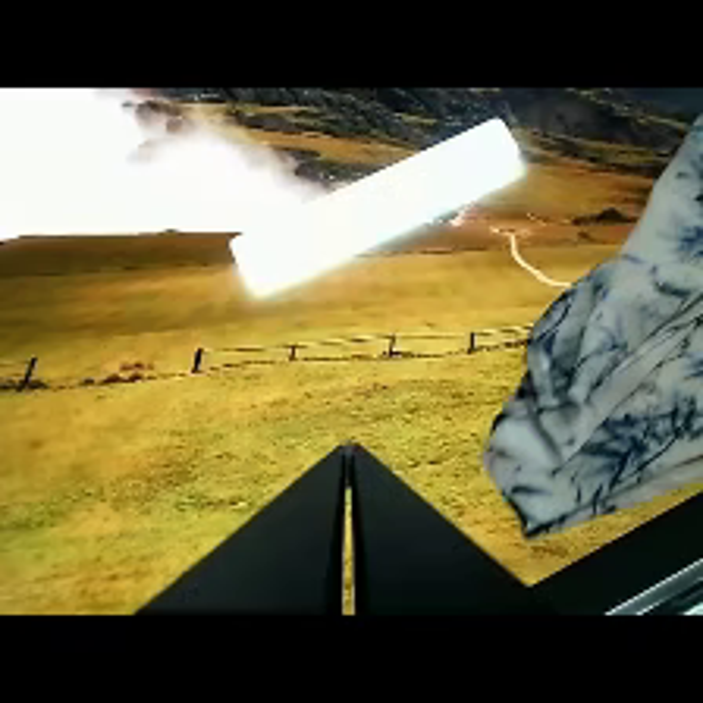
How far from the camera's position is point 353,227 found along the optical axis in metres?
0.581

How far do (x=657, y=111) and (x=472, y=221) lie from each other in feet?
0.609

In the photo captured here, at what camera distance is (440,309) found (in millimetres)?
564

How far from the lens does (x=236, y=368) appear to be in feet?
1.812

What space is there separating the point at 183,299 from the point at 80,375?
0.093m

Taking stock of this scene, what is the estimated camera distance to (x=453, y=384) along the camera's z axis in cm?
55.0

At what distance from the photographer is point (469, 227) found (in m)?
0.583

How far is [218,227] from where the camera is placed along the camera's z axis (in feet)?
1.907

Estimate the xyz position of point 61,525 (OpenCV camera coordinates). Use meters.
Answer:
(-0.185, 0.112, 0.522)

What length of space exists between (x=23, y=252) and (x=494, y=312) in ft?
1.176

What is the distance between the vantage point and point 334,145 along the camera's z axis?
0.598m

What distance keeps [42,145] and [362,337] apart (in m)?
0.297

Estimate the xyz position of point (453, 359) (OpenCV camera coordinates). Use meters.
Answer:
(0.092, -0.003, 0.555)

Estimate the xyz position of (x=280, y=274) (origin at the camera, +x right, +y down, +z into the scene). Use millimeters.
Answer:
(-35, -68, 571)

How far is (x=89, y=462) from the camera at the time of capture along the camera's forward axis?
534 millimetres

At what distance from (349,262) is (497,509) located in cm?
21.2

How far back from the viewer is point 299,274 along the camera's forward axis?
571 millimetres

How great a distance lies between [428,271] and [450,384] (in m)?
0.089
